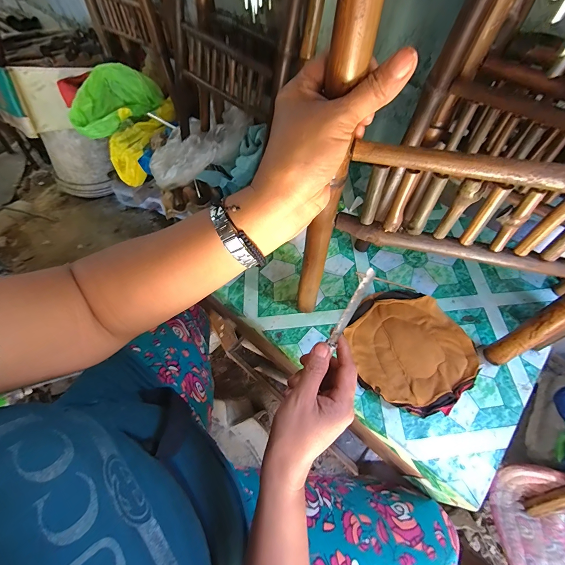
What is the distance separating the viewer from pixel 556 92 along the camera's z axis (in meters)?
0.279

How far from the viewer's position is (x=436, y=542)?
37.6cm

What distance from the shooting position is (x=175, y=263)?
0.248m

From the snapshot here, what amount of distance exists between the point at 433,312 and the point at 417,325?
33 mm

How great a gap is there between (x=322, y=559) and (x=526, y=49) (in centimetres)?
62.3

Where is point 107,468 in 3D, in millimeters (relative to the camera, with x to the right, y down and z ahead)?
(-139, 148, 236)

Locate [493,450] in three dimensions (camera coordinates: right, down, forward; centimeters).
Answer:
(25.3, 20.1, 35.5)

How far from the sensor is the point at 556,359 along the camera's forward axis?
0.724 metres

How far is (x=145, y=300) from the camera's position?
266 millimetres

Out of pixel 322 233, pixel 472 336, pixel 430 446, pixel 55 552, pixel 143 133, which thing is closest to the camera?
pixel 55 552

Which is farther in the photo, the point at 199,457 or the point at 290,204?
the point at 199,457

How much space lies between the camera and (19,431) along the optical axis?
0.682ft

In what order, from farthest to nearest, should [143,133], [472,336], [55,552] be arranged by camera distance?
[143,133] → [472,336] → [55,552]

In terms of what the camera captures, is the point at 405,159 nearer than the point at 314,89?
No

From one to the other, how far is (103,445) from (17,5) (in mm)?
1911

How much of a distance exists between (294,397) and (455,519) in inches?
33.05

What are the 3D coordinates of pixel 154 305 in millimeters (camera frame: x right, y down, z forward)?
(-116, 21, 270)

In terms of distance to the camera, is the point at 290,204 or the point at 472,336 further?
the point at 472,336

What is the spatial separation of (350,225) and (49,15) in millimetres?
1681

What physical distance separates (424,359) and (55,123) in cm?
126.8

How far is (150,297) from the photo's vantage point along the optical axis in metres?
0.264

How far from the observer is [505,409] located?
14.97 inches

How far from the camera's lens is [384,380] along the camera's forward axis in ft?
1.269
